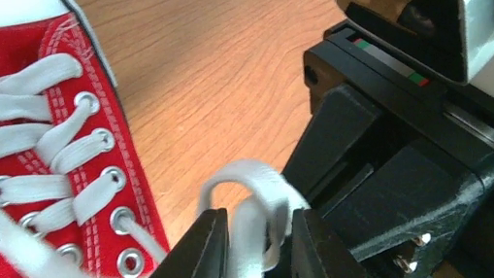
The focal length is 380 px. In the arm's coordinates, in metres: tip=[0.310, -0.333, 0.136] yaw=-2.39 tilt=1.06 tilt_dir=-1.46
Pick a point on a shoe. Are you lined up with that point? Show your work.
Shoe: at (58, 234)
Spot straight below the gripper: (131, 231)
Error right in the picture: about -0.022 m
Error up in the picture: about -0.001 m
Picture right, in the arm's axes = (cos(yaw), sin(yaw)) = (cos(-2.39), sin(-2.39)) = (-0.731, -0.683)
Picture up, in the arm's axes = (-sin(yaw), cos(yaw)) = (0.683, -0.731)
Move = error right * picture right + error up * picture up = -0.022 * (-0.731, -0.683) + (-0.001) * (0.683, -0.731) = (0.015, 0.016) m
New position = tip + move = (0.310, -0.333) + (0.015, 0.016) = (0.325, -0.317) m
Length of the move = sqrt(0.015^2 + 0.016^2) = 0.022 m
Lined up (within 0.02 m)? 0.022 >= 0.02, so no
